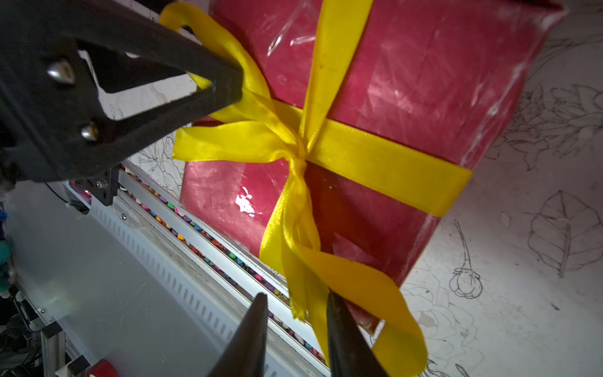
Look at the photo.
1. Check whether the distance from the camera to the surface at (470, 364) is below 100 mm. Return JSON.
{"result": false}
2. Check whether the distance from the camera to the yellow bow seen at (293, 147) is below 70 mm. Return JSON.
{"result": false}
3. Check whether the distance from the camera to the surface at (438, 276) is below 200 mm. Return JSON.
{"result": true}
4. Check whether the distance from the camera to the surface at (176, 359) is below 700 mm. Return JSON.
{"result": true}
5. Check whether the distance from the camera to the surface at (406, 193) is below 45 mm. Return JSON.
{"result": false}
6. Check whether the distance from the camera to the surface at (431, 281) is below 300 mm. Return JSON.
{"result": true}
